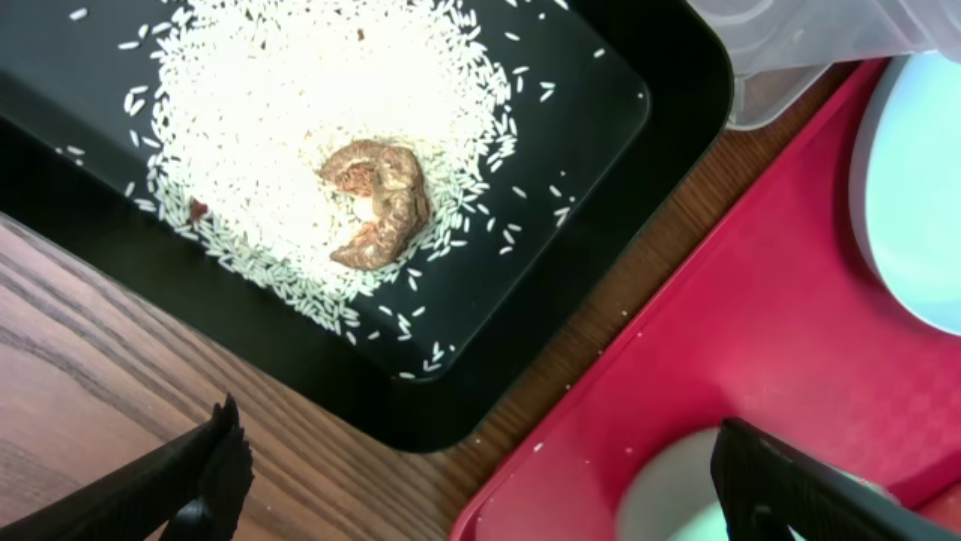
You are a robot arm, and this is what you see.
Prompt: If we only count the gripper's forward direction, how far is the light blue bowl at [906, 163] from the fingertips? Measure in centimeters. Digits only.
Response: 15.7

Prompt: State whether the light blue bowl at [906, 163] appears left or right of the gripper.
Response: right

